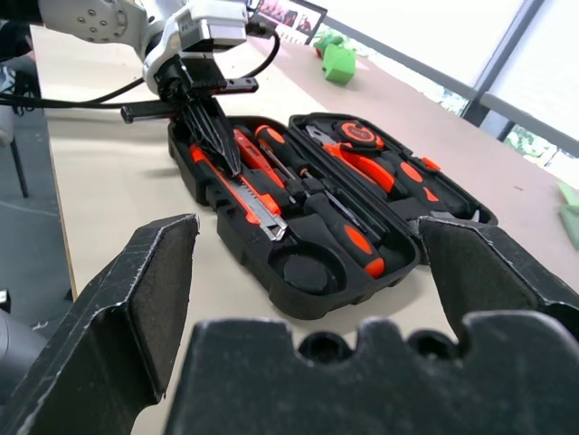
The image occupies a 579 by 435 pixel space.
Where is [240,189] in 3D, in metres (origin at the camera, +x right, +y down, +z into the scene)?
(-0.039, -0.022, 0.304)

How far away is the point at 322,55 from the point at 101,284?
88.1cm

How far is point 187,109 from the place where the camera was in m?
0.322

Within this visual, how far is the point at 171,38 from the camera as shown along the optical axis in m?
0.281

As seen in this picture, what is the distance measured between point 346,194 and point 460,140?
0.450m

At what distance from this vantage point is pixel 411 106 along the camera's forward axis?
2.546 feet

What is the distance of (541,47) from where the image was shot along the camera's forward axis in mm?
766

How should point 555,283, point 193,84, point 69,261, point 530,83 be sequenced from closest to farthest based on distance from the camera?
point 555,283, point 69,261, point 193,84, point 530,83

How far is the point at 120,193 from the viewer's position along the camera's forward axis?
29.0 centimetres

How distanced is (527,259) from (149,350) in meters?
0.071

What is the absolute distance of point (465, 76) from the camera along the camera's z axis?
86.0 cm

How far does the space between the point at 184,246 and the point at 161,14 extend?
30.2cm

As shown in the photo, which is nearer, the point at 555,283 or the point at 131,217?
the point at 555,283

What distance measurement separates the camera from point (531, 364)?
0.140 ft

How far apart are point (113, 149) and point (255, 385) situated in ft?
1.121

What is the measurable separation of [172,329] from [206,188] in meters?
0.233

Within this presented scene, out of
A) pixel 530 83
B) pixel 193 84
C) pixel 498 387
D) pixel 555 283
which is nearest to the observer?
pixel 498 387

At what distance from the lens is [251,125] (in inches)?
16.19

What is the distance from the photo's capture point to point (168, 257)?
0.249 feet

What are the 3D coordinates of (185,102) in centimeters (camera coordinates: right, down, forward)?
(-9.1, -10.1, 32.1)

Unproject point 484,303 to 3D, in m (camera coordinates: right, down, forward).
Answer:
(0.040, 0.018, 0.071)

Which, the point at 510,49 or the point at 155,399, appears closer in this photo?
the point at 155,399
